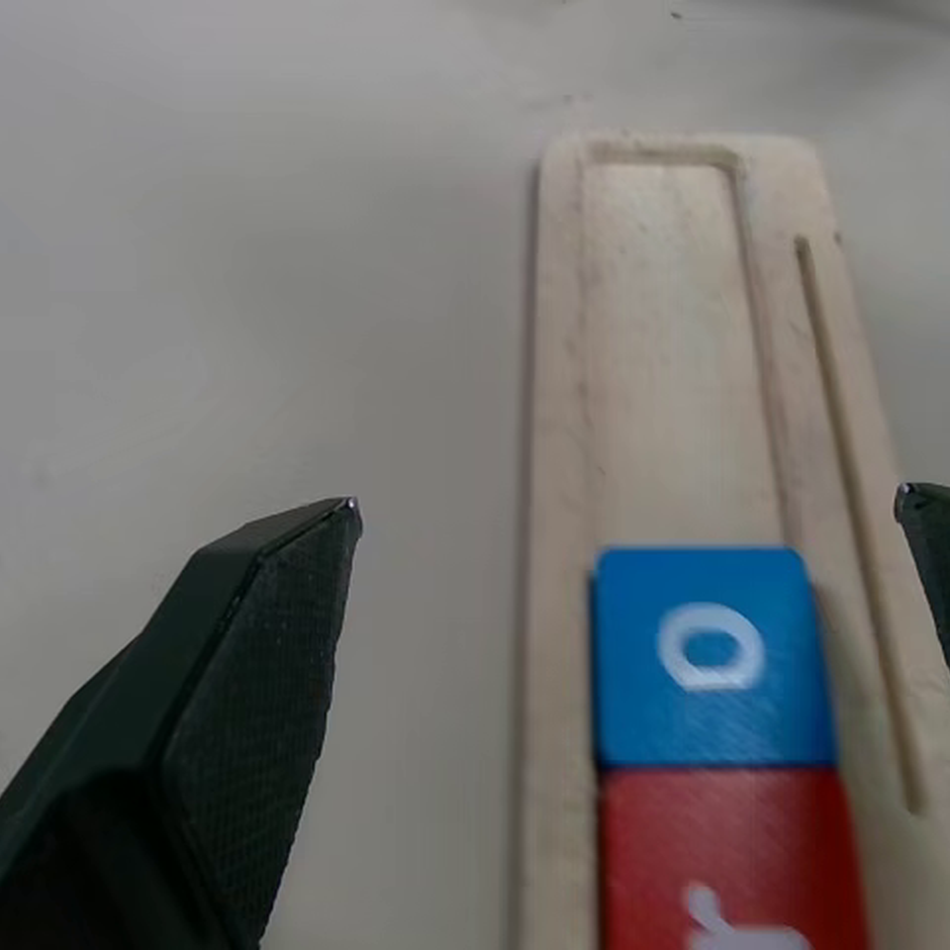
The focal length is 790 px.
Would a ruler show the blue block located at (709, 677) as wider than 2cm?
yep

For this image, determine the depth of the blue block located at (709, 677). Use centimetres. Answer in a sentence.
The distance from the camera to the blue block located at (709, 677) is 10.6cm.

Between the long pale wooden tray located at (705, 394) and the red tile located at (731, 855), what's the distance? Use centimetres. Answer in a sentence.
From the long pale wooden tray located at (705, 394) to the red tile located at (731, 855) it is 7.4cm.

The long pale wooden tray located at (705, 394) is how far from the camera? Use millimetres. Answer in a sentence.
From the viewpoint of this photo, the long pale wooden tray located at (705, 394) is 137mm away.

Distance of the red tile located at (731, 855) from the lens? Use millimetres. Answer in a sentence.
The camera is separated from the red tile located at (731, 855) by 95mm.

